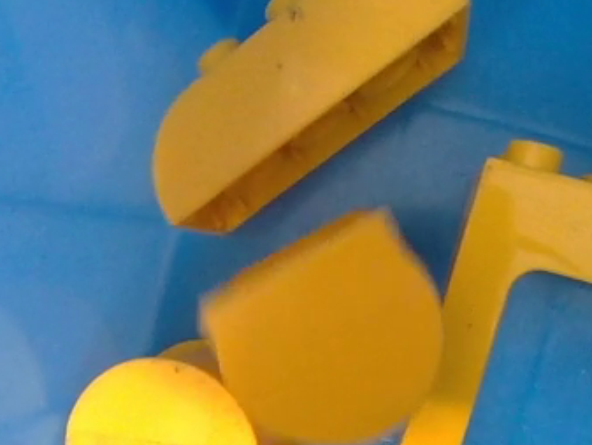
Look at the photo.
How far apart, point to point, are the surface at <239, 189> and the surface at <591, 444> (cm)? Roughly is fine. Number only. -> 9
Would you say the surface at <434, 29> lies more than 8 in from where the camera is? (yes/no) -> No
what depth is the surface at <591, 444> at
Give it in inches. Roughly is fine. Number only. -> 5
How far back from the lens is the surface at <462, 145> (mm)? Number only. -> 146
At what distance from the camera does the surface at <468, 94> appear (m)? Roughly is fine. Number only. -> 0.15
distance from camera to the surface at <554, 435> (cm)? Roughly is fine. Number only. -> 14
